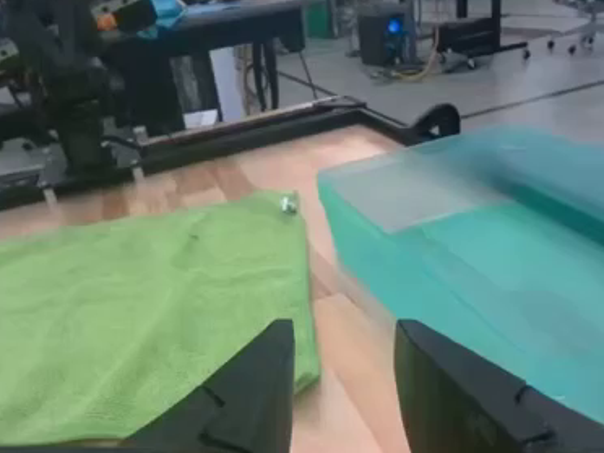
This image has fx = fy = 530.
Q: what depth is the spot at pixel <338, 431> at
Reply in plain English.
A: Maybe 0.265 metres.
Q: Let me know the depth of the spot at pixel <46, 57>. Reply in plain English.
A: Depth: 0.488 metres.
Q: Taking depth into account, what's the distance between the spot at pixel <221, 229> and the spot at pixel <250, 179>? Reply in plain English.
A: Just about 0.129 metres.
Q: Need the closer of the spot at pixel <221, 229> and the spot at pixel <250, 179> to the camera. Reply in plain English.
A: The spot at pixel <221, 229> is in front.
Q: Which of the spot at pixel <148, 375> and the spot at pixel <54, 228> is the camera farther from? Reply in plain English.
A: The spot at pixel <54, 228> is deeper.
